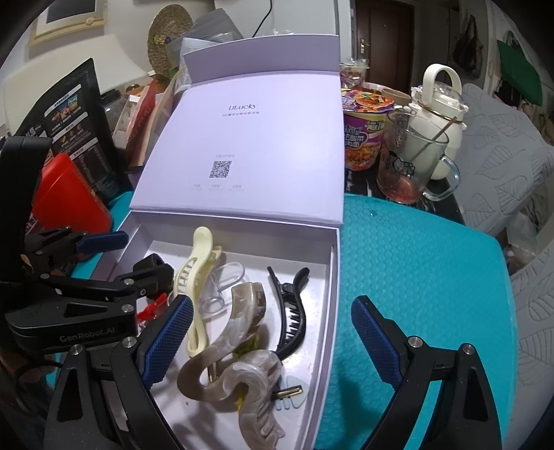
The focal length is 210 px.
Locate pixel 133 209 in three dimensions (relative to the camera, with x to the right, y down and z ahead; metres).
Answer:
(-0.155, -0.029, 0.201)

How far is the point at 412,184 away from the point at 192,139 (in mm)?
270

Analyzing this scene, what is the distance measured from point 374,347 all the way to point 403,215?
0.190m

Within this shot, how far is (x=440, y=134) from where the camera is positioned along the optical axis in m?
0.185

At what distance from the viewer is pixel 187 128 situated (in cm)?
21.7

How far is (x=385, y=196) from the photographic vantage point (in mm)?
263

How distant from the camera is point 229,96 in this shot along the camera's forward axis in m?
0.222

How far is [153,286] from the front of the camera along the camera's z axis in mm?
129

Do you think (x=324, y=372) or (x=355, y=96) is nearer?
(x=324, y=372)

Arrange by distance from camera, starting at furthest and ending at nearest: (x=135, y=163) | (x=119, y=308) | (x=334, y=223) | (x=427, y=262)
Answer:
(x=135, y=163), (x=427, y=262), (x=334, y=223), (x=119, y=308)

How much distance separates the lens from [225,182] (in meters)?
0.182

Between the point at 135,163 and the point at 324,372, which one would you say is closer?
the point at 324,372

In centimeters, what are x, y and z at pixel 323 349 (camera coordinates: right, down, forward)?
(3.3, 7.4, 12.3)

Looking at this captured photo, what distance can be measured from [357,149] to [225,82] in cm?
20.9

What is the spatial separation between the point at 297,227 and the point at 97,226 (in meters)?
0.287

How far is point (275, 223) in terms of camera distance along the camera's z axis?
0.552 ft

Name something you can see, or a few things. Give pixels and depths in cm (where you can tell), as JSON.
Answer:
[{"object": "open lilac box", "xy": [334, 277], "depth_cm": 14.5}, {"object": "noodle cup", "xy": [364, 131], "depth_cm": 24.1}, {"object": "black clip", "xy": [294, 312], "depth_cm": 16.6}, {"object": "white kettle", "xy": [439, 107]}, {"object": "glass mug", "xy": [412, 162]}]

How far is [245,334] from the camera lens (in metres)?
0.115
